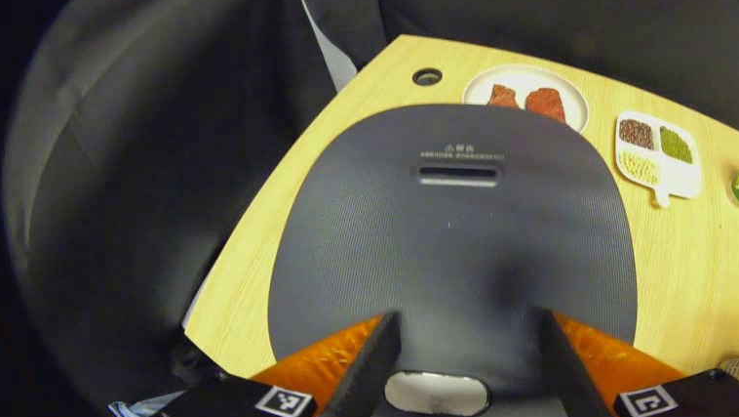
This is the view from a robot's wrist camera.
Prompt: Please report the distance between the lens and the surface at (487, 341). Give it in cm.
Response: approximately 14.4 cm

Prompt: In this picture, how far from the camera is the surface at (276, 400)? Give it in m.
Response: approximately 0.079 m

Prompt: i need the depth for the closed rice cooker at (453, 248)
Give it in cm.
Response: approximately 17.4 cm

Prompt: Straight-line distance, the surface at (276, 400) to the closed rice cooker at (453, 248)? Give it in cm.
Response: approximately 13.3 cm

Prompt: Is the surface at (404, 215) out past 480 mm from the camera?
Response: no

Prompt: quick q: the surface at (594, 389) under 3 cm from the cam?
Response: no

